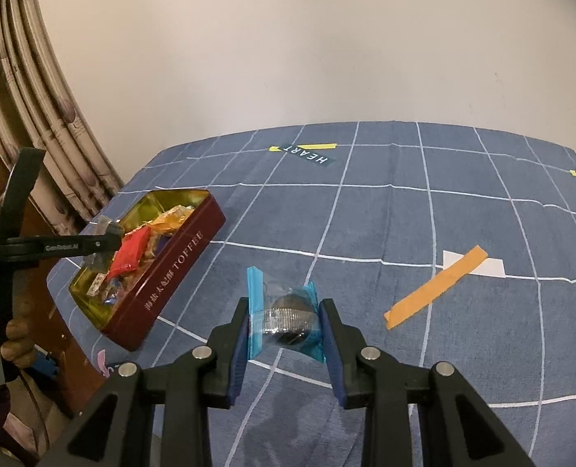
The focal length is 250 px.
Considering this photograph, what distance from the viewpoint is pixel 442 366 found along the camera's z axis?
0.063 m

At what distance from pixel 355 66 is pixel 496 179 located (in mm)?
331

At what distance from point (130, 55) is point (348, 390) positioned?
902 millimetres

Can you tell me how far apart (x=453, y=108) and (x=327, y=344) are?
51.2 centimetres

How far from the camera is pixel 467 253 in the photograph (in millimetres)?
211

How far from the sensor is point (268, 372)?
0.189 m

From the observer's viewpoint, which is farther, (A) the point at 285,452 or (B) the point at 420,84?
(B) the point at 420,84

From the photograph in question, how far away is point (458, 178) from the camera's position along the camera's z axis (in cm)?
29.0

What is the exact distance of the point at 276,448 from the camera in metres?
0.138

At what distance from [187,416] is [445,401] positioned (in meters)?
0.070

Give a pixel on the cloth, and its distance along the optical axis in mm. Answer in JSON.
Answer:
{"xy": [433, 221], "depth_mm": 252}

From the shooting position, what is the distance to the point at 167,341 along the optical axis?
0.234 m

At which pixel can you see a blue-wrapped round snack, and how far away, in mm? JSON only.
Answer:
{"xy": [286, 317], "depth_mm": 100}

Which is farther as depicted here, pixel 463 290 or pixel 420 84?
pixel 420 84

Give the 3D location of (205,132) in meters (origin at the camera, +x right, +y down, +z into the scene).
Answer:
(-0.239, -0.295, 0.667)

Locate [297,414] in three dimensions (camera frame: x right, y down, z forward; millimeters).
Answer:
(8, 138, 157)

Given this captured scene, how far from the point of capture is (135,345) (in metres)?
0.232

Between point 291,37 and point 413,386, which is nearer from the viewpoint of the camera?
point 413,386

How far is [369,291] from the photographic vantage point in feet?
0.719
